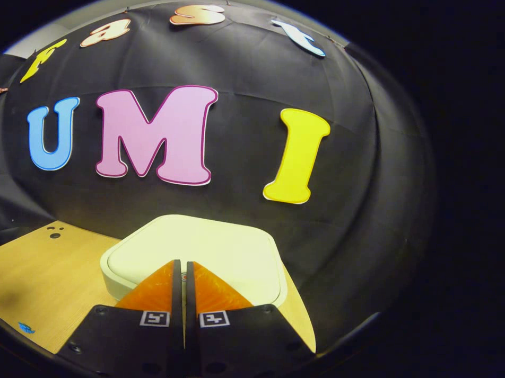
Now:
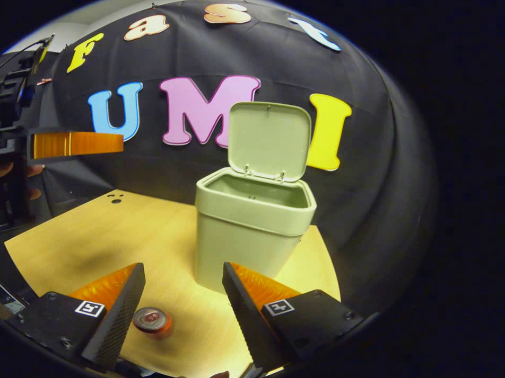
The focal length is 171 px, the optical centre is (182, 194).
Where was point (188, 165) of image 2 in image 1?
[128, 201]
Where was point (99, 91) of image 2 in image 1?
[39, 107]
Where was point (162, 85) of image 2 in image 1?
[99, 101]
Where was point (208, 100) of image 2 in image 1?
[149, 119]
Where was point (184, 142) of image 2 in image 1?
[120, 174]
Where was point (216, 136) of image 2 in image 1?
[158, 167]
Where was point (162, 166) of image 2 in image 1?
[97, 200]
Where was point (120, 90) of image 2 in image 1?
[56, 107]
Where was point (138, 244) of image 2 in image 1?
[73, 294]
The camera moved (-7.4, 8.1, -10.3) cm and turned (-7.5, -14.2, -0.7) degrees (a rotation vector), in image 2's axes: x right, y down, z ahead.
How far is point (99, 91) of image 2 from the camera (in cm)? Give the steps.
Match in image 1: (39, 107)
Lens distortion: too large to triangulate
Estimated depth ≈ 55.9 cm
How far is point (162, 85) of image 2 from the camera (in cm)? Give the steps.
Match in image 1: (99, 101)
Lens distortion: too large to triangulate
Estimated depth ≈ 51.2 cm
